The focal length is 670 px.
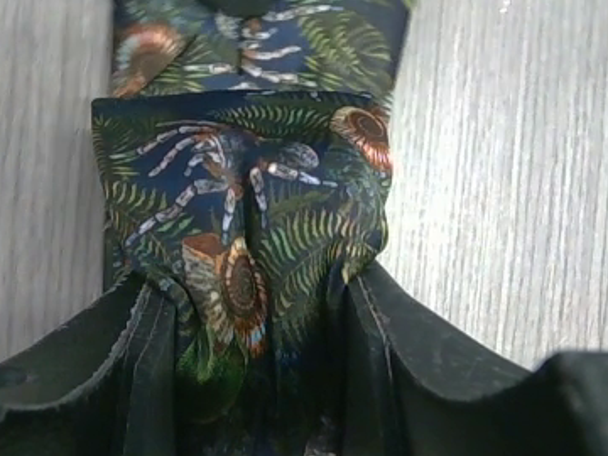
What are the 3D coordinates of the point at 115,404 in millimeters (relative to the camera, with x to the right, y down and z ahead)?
(-21, 20, 75)

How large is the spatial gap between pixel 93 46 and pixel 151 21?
0.064 ft

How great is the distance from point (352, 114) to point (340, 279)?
1.33 inches

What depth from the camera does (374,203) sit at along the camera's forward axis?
0.401 feet

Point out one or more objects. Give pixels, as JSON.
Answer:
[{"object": "dark tie", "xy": [242, 186]}]

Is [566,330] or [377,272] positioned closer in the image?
[377,272]

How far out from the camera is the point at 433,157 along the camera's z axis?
180 millimetres

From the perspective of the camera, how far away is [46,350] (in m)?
0.08

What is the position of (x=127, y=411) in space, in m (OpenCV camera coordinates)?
(-0.021, 0.022, 0.080)

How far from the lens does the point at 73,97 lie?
0.16 metres

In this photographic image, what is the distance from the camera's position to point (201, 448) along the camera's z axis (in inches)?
4.62

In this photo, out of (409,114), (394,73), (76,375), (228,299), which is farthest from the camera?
(409,114)

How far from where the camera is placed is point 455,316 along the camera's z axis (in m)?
0.18

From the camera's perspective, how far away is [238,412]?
0.381ft

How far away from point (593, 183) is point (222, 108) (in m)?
0.12

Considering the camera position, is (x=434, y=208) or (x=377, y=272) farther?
(x=434, y=208)

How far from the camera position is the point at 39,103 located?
0.16 m

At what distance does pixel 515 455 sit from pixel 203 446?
7.9cm
